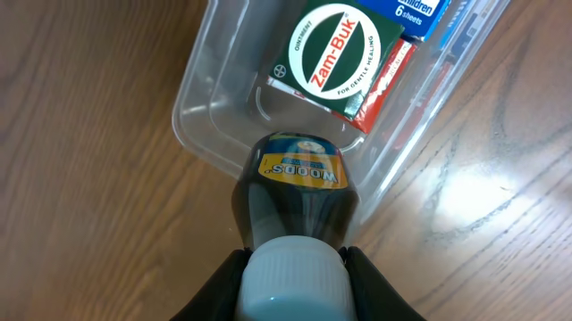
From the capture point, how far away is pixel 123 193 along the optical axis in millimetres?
315

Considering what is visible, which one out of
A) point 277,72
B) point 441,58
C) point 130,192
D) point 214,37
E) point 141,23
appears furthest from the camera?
point 130,192

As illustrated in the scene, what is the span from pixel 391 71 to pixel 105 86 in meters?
0.271

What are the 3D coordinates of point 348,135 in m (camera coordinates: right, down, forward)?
(0.052, -0.022, 0.254)

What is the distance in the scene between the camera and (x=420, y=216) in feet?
0.846

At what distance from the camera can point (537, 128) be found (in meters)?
0.224

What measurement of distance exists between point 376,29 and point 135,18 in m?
0.221

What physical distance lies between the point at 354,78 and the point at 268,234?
0.431ft

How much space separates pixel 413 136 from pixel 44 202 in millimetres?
414

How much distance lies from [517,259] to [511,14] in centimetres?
20.1

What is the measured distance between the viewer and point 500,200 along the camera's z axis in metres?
0.242

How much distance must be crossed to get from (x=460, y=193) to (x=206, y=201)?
23.7 centimetres

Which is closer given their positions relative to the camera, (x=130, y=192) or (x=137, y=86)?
(x=137, y=86)

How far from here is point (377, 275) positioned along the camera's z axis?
0.073 meters

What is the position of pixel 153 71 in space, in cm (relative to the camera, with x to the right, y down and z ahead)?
(-12.9, -8.6, 27.6)

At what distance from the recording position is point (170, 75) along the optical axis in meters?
0.273

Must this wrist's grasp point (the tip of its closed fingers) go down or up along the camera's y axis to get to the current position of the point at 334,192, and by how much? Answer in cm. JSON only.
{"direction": "up", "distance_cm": 2.2}

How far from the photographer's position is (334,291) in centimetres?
7.0

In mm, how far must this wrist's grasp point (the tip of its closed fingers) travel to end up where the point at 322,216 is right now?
20

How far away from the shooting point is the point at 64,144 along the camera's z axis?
1.038ft

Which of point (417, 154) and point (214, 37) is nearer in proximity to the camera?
point (214, 37)

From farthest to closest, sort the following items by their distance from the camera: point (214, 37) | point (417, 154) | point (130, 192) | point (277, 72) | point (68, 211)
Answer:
1. point (68, 211)
2. point (130, 192)
3. point (417, 154)
4. point (277, 72)
5. point (214, 37)

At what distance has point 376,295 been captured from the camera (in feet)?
0.207

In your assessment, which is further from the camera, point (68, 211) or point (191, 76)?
point (68, 211)

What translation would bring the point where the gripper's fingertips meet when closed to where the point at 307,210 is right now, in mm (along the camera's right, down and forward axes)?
(8, -17, 3)

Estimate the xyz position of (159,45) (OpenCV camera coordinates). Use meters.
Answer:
(-0.120, -0.108, 0.269)

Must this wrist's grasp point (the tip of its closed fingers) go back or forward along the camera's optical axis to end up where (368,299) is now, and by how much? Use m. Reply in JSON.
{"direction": "back", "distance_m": 0.031}
